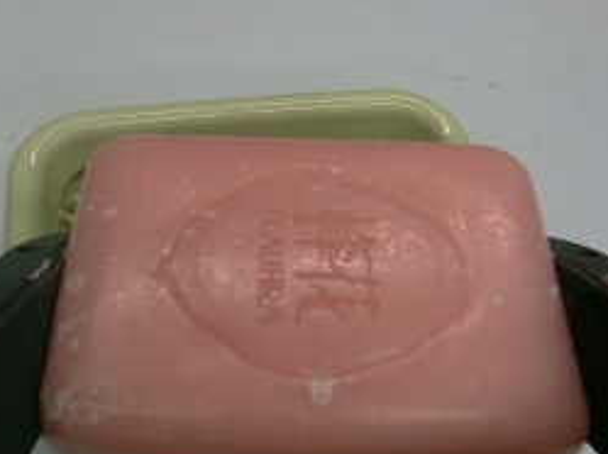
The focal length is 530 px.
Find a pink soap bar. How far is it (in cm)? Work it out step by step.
Pixel: (311, 311)
Endpoints: (61, 298), (562, 309)
Size in pixels = √((562 - 61)² + (309 - 298)²) = 501 px
Real size ≈ 7.3 cm
Distance = focal length · real size / size in pixels = 530 · 7.3 / 501 = 7.7 cm
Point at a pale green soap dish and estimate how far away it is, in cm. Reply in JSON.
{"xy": [396, 115], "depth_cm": 14.9}
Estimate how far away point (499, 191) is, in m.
0.084
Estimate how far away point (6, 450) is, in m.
0.067
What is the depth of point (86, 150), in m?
0.141
